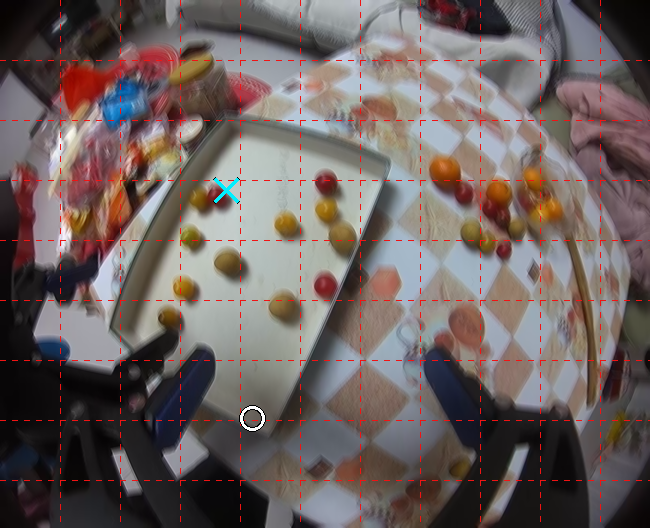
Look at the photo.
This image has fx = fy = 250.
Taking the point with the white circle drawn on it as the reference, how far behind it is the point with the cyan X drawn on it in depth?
2.0 in
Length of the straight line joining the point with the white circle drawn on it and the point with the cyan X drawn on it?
9.6 in
